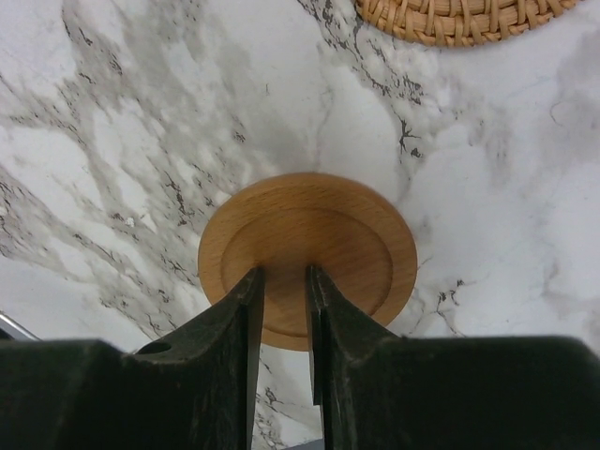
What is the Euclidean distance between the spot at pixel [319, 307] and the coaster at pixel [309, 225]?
48 mm.

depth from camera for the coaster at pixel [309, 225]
141 mm.

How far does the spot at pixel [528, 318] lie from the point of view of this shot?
171 mm.

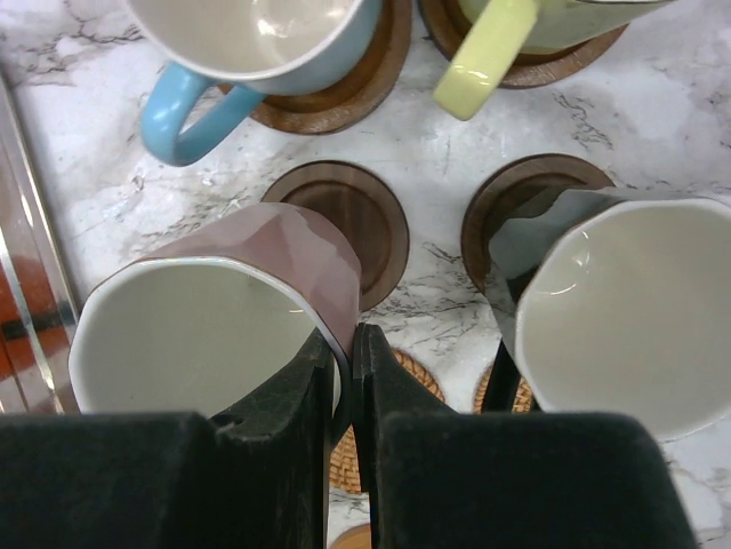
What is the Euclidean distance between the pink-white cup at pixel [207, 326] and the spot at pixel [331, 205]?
102 mm.

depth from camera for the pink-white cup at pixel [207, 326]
178 mm.

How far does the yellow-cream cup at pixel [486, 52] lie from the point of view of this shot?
132 mm.

